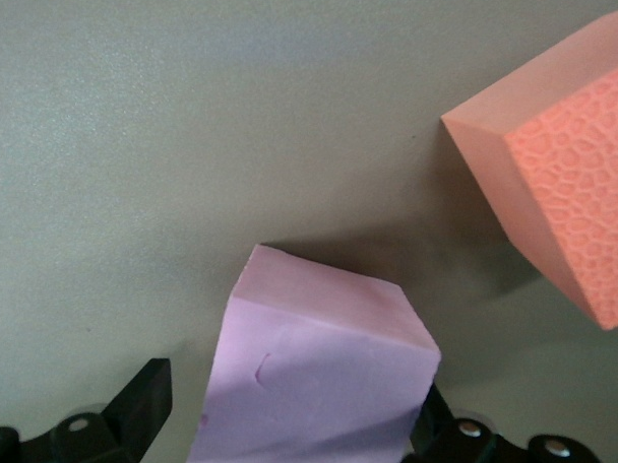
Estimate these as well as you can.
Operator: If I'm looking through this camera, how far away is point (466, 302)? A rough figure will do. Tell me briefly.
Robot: About 16 centimeters.
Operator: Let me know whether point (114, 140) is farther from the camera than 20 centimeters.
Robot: nope
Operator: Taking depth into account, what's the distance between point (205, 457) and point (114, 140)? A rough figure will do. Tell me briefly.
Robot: About 12 centimeters, straight-line.
